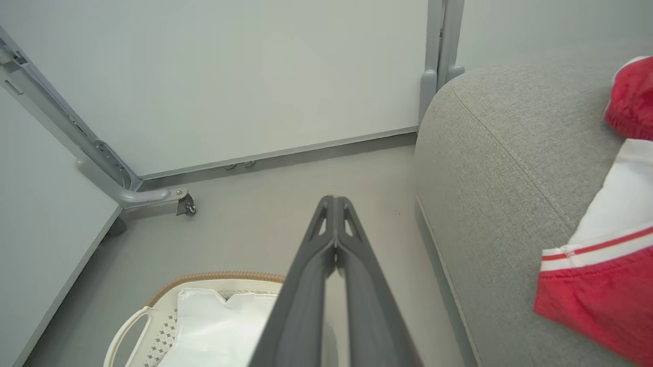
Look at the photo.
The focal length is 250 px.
Would the clothing at (x=596, y=278) be farther from the viewpoint than the seat at (x=500, y=168)? Return a boolean.
False
The point at (x=569, y=192) — depth? Use inches. Tell me briefly.
Roughly 8 inches.
Compared to the point at (x=169, y=285), how much farther from the lens is the point at (x=247, y=105)? Use inches. Tell me briefly.
10 inches.
what depth is the point at (x=347, y=167) at
Use inches. Tell me briefly.
It's 30 inches away.
